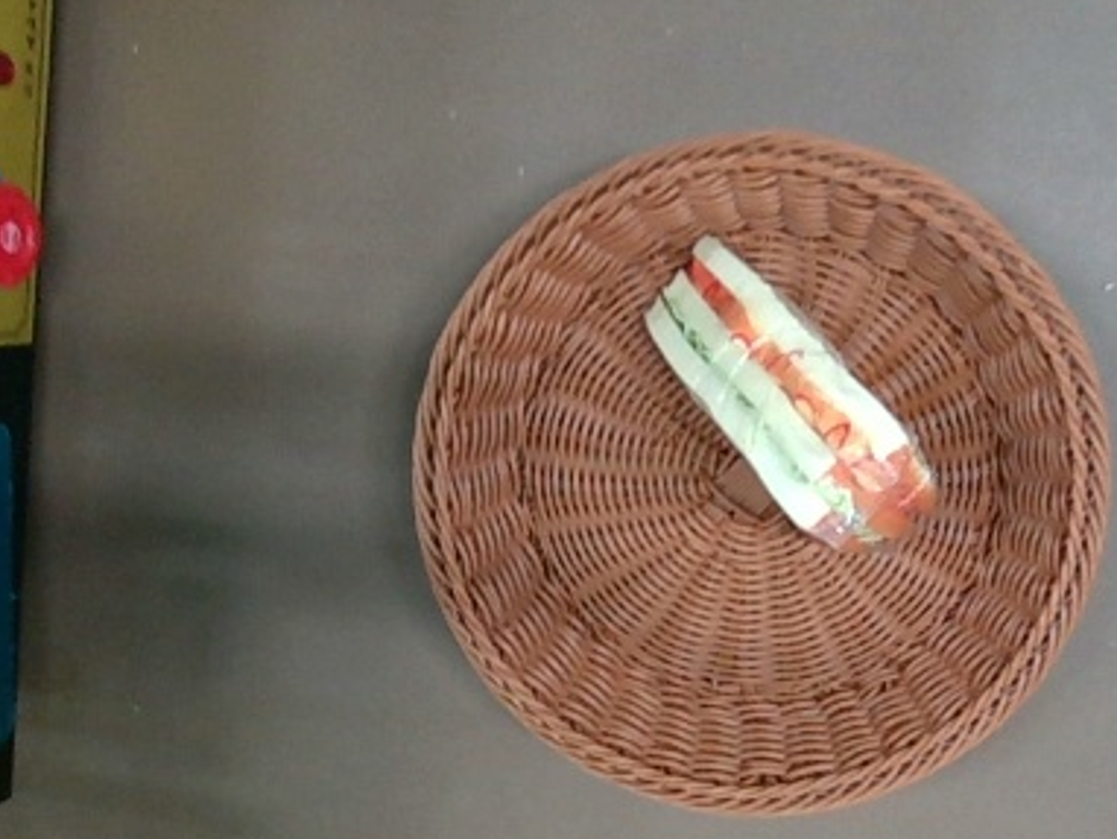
### Is the round reddish-brown basket @ 539,597 more than 40 centimeters in width? Yes or no?
no

### What's the minimum gripper opening that fits around the sandwich @ 785,404 (cm)? Number only.
5.1

### Given the round reddish-brown basket @ 539,597 and the sandwich @ 785,404, return the one closer to the camera.
sandwich

